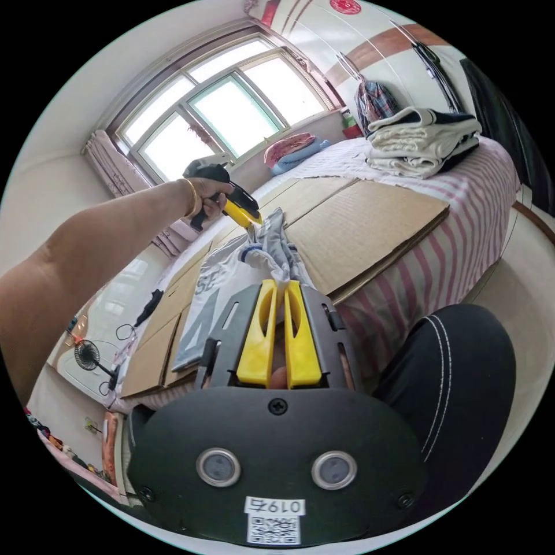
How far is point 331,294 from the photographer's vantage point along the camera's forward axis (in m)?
0.298

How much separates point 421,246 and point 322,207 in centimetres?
38.6

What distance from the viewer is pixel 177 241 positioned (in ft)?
10.336

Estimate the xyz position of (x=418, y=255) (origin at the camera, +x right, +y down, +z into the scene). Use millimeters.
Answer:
(314, -65, 278)

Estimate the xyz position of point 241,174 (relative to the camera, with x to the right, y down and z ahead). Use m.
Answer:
(-0.728, -2.244, 2.846)

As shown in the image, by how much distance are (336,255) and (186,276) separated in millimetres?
1368

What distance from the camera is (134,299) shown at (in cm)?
201.1

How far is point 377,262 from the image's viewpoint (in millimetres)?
283

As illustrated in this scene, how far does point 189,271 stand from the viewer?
4.450ft

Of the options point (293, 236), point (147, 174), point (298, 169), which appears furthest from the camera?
point (147, 174)

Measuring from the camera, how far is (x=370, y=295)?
0.901 ft

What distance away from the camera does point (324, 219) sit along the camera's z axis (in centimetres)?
50.2

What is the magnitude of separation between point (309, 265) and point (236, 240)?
0.548 meters

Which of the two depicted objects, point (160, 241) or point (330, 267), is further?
point (160, 241)

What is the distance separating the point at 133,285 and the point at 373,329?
10.431 feet

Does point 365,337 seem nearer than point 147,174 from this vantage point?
Yes

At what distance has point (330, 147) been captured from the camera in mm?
1959

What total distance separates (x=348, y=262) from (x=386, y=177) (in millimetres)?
521

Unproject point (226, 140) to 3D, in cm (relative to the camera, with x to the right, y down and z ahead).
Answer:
(-111.3, -317.9, 268.2)

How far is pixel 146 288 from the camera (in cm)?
230.9

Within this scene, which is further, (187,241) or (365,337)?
(187,241)

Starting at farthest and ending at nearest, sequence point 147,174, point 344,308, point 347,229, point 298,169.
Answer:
point 147,174 → point 298,169 → point 347,229 → point 344,308

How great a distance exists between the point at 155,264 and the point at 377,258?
364.7 cm
